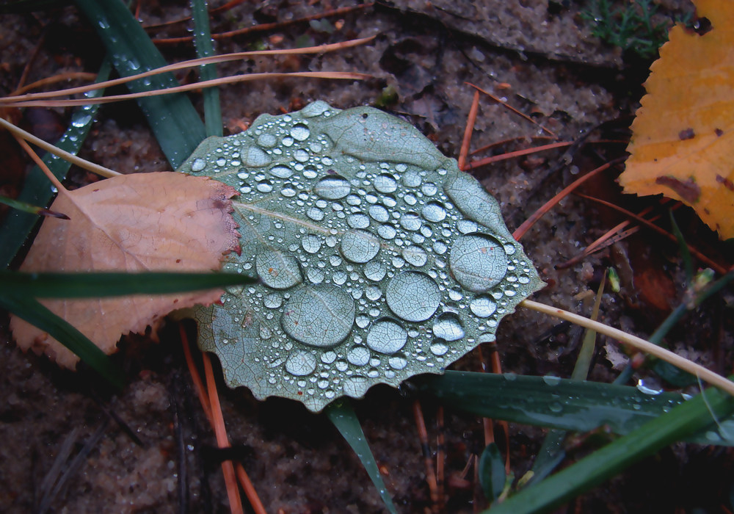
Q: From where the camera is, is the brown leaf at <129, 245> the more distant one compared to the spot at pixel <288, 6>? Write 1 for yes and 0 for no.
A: 0
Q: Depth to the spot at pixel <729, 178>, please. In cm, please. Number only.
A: 7.0
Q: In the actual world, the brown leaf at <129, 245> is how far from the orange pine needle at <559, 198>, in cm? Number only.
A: 6.0
